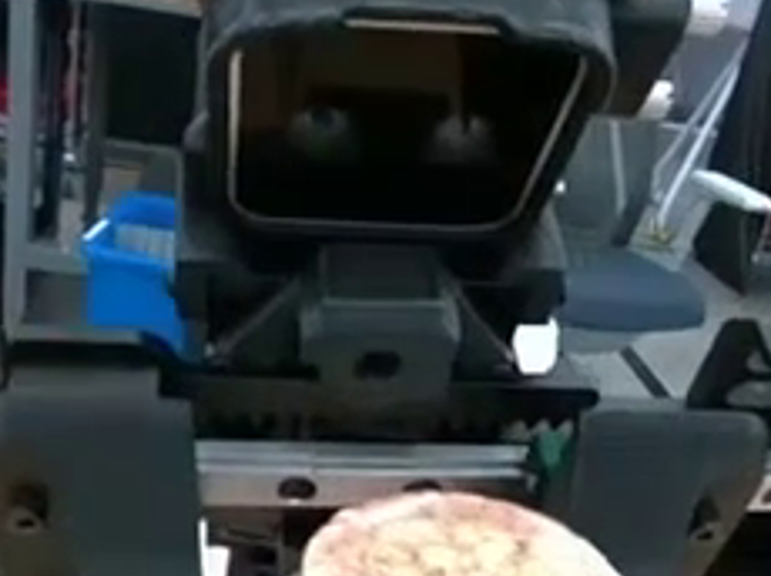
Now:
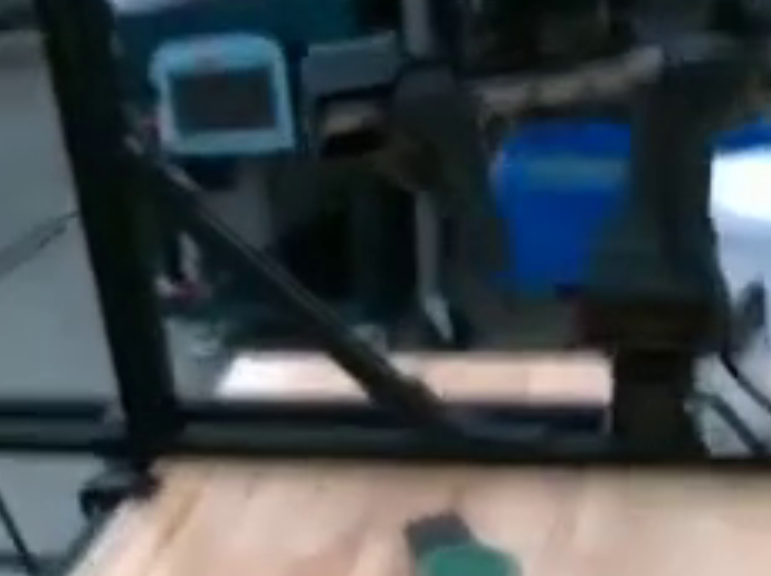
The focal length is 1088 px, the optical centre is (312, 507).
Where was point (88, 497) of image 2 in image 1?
out of view
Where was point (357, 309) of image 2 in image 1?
out of view
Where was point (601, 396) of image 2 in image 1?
out of view
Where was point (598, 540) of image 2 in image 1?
out of view
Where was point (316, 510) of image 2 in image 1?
out of view
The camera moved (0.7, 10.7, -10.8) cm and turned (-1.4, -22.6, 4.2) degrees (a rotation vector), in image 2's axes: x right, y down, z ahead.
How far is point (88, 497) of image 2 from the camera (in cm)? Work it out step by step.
In image 1: out of view, so can't triangulate
Depth by eye ~ 79.8 cm
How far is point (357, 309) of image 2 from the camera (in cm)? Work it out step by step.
In image 1: out of view, so can't triangulate
Depth by eye ~ 294.6 cm
